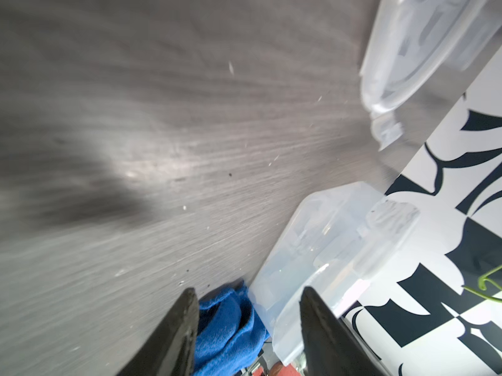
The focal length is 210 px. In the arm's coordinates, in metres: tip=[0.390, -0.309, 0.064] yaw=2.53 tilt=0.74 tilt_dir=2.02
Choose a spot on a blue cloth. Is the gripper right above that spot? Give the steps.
Blue cloth: pixel (226, 322)
Where the gripper would land: (198, 232)
Error right in the image ≈ -0.003 m
Error up in the image ≈ -0.118 m
Image right, in the arm's axes = (cos(yaw), sin(yaw)) = (cos(2.53), sin(2.53)) = (-0.819, 0.574)
Image up, in the arm's axes = (-sin(yaw), cos(yaw)) = (-0.574, -0.819)
Move = error right × image right + error up × image up = -0.003 × (-0.819, 0.574) + (-0.118) × (-0.574, -0.819) = (0.070, 0.095) m
Goal = tip + move = (0.390, -0.309) + (0.070, 0.095) = (0.460, -0.214) m
Distance to move = √(0.070² + 0.095²) = 0.118 m
Lined up (within 0.02 m)? 0.118 ≥ 0.02, so no
